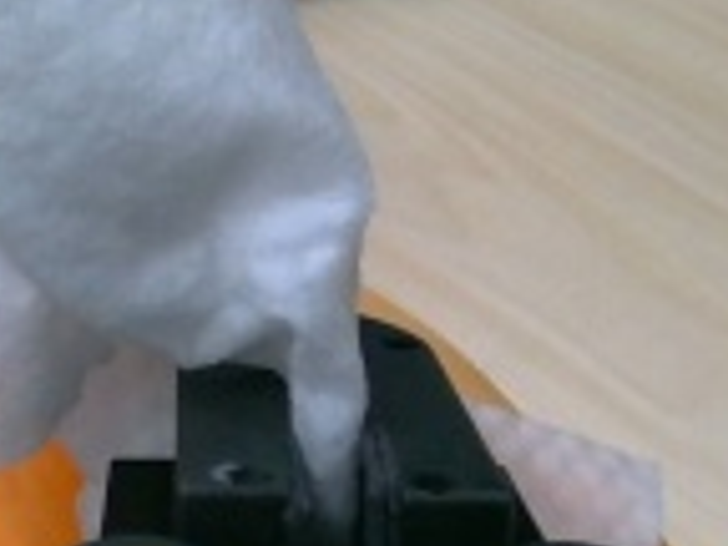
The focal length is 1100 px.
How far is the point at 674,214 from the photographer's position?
0.971 ft

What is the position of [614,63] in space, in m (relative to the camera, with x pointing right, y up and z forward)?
(0.071, 0.061, 0.341)

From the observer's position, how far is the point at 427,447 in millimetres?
84

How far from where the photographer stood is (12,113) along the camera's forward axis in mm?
76

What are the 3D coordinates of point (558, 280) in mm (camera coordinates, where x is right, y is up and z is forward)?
(46, -2, 282)

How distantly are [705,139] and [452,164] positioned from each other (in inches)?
2.62

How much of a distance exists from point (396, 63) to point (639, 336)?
0.414ft

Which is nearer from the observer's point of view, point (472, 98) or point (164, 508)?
point (164, 508)

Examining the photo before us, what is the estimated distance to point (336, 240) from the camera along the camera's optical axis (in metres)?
0.089

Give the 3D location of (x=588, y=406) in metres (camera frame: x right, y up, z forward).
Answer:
(0.049, -0.030, 0.254)

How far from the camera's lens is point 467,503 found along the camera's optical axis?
76 mm

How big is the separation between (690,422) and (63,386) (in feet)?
0.582

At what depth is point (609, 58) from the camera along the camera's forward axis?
0.343 m

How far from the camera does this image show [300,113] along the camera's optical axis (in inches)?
3.40

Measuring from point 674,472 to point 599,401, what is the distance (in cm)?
2.3

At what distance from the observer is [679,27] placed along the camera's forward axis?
1.151ft

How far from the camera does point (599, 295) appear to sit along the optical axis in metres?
0.277

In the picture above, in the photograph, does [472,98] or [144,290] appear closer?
[144,290]

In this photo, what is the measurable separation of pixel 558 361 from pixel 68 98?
201mm
